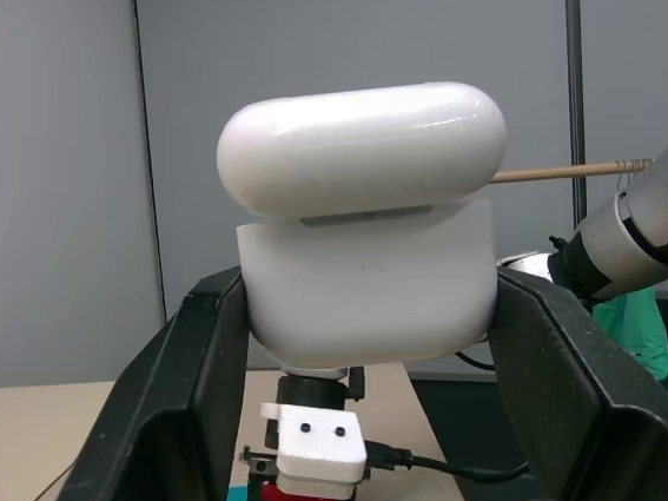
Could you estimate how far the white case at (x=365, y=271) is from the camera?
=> 88 mm
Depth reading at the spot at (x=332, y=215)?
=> 85 mm
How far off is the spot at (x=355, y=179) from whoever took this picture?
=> 78 mm
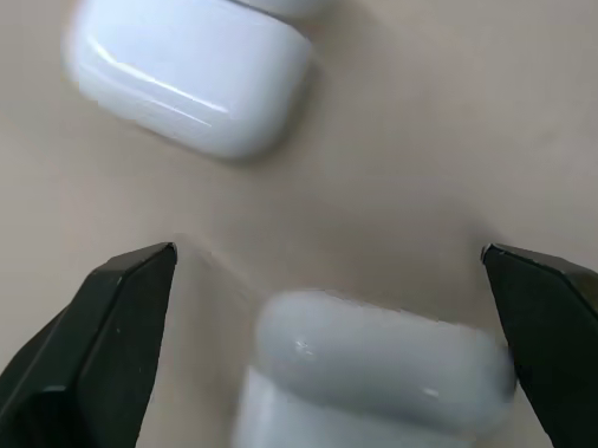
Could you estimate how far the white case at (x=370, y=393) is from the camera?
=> 79 mm
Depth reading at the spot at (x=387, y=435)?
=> 81 mm
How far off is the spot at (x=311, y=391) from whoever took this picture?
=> 81 mm
